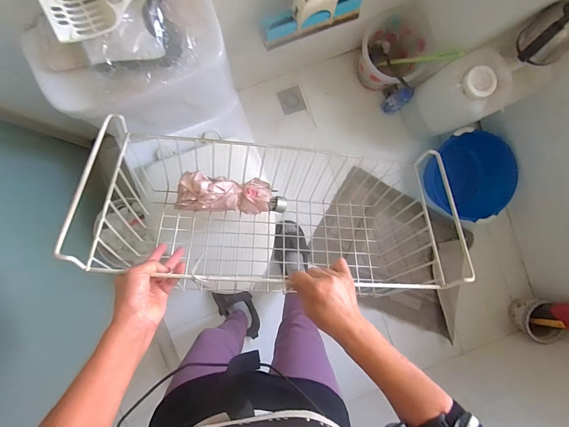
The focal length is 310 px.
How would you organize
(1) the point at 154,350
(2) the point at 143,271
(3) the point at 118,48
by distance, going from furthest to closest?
1. (1) the point at 154,350
2. (3) the point at 118,48
3. (2) the point at 143,271

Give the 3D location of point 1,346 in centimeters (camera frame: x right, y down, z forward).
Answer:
(-54.6, 25.6, 60.1)

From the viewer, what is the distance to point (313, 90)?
1316mm

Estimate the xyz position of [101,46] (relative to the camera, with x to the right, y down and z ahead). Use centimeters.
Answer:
(-32.5, -29.8, 55.6)

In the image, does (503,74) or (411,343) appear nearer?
(503,74)

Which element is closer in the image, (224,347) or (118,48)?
(118,48)

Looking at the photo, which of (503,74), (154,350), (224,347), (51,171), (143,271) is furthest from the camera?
(154,350)

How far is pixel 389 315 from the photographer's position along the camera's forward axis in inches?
53.75

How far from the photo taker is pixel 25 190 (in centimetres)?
65.8

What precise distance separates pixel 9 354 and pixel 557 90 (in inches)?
79.55

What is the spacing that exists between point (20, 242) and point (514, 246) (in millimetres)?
1742

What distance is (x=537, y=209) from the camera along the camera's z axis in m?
1.43

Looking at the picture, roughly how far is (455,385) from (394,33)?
1462 millimetres

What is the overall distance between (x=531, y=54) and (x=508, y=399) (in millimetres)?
1158

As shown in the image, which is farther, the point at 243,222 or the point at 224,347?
the point at 224,347

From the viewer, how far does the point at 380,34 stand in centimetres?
123.3

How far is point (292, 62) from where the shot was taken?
1280mm

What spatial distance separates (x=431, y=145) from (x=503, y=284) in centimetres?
72.6

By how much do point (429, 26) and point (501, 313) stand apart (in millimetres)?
1263

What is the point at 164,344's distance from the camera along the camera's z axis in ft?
3.94

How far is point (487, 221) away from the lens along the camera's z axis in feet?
4.22

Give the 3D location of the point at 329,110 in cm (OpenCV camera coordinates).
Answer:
(19.4, -44.3, 134.1)

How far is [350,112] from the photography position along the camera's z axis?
1.36 meters
